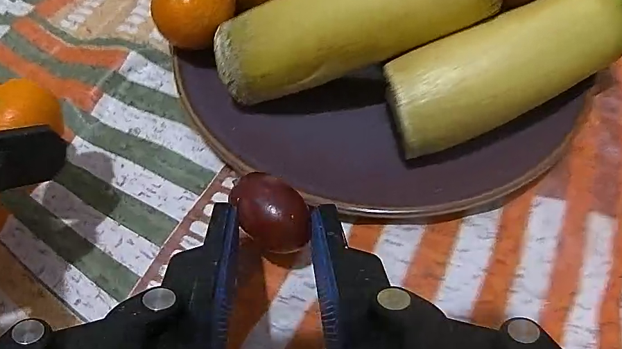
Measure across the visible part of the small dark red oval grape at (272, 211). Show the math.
Actual size ≈ 1.9 cm
Edge pixels: (252, 239), (290, 187)
Apparent size = √((290 - 252)² + (239 - 187)²) = 64 px
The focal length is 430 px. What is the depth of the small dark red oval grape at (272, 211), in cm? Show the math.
Depth = focal length · actual size / apparent size = 430 · 1.9 / 64 = 12.8 cm
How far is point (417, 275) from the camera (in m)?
0.12
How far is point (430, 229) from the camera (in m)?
0.13
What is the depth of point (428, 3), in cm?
13.4
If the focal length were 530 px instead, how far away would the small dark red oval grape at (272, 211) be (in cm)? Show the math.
Depth = focal length · actual size / apparent size = 530 · 1.9 / 64 = 15.7 cm
